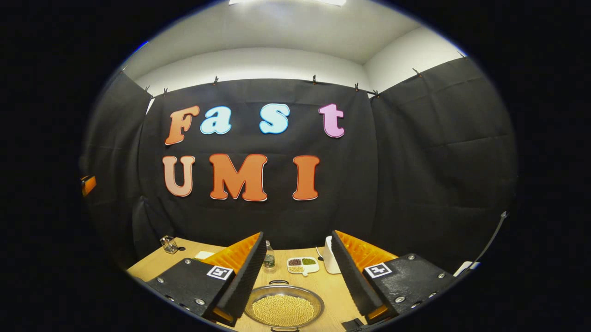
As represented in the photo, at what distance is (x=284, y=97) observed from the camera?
0.918 metres

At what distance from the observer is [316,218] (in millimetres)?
874

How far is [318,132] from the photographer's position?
915mm

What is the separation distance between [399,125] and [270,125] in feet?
2.872

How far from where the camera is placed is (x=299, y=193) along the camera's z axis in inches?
33.90

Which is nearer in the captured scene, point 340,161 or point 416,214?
point 416,214

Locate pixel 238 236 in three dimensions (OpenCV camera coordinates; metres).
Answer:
(-0.350, 0.465, 0.774)

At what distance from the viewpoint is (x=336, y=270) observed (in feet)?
1.521

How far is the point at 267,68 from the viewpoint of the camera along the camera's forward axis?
60.53 inches

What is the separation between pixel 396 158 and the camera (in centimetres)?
81.2

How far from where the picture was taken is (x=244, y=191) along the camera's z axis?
79.9 centimetres

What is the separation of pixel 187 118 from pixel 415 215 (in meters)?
1.649

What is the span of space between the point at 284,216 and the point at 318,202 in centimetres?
22.8

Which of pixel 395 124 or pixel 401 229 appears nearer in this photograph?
pixel 401 229

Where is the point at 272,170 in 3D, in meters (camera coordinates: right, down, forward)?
(-0.134, 0.008, 0.840)

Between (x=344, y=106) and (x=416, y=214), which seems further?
(x=344, y=106)

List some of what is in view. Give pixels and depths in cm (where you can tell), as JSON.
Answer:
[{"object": "pot", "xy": [284, 306]}, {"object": "tabletop", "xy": [330, 288]}, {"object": "small clear bottle", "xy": [269, 259]}, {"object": "white appliance", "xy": [328, 256], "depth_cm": 53.9}]

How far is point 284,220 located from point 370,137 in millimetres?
896
